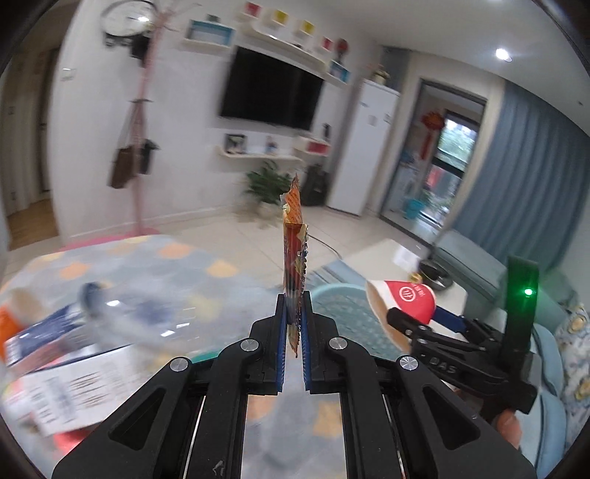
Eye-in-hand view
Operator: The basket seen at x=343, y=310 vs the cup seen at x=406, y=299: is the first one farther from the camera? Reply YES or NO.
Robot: YES
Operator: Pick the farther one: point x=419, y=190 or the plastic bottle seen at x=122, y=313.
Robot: point x=419, y=190
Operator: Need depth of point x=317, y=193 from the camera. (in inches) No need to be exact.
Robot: 107in
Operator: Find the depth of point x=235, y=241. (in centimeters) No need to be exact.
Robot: 173cm
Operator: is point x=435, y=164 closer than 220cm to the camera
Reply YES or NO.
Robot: NO
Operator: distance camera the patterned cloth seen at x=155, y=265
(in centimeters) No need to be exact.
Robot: 31cm
